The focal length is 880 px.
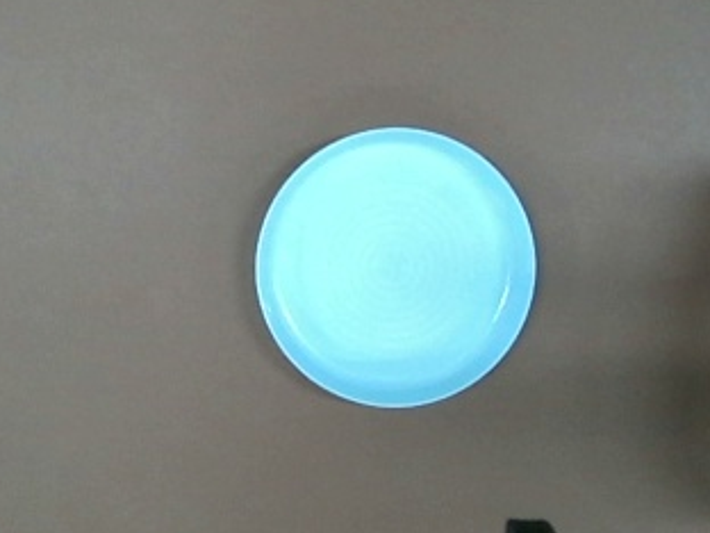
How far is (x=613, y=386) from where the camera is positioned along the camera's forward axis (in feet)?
2.059

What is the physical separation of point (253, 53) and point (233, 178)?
8.6 centimetres

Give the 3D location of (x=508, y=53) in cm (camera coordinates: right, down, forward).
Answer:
(10.4, -14.5, 60.4)

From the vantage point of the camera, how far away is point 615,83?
24.08 inches

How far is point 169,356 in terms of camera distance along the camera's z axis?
1.974 feet

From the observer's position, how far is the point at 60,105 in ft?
1.911

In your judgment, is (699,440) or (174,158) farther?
(699,440)

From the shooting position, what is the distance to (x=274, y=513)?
24.25 inches

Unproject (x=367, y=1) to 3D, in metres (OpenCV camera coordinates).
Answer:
(0.008, -0.180, 0.594)

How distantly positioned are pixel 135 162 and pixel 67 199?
0.173ft

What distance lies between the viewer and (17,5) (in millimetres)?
575

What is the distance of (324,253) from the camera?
59.9 cm

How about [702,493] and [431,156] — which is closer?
[431,156]

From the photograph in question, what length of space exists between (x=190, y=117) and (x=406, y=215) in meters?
0.161

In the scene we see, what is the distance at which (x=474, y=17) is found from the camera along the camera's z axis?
0.600m

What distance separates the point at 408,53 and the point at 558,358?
234mm

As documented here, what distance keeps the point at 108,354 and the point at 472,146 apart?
28.7 cm

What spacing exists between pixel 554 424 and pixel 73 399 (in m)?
0.333

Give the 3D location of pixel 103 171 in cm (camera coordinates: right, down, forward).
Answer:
(-17.1, -6.4, 58.8)

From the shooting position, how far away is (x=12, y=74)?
578 mm

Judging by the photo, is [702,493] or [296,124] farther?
[702,493]
